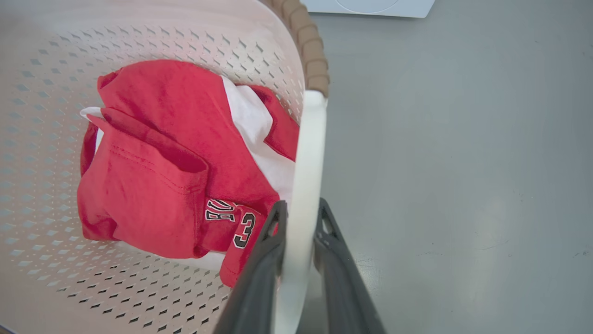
- depth to the spot at pixel column 127, row 79: 18 cm
- distance the spot at pixel column 222, row 148 to the spot at pixel column 127, row 177: 8 cm
- Distance (the spot at pixel column 127, row 79, the spot at pixel column 253, row 159): 12 cm
- the spot at pixel column 222, row 148 depth: 18 cm
- the spot at pixel column 253, row 159 observed depth: 18 cm
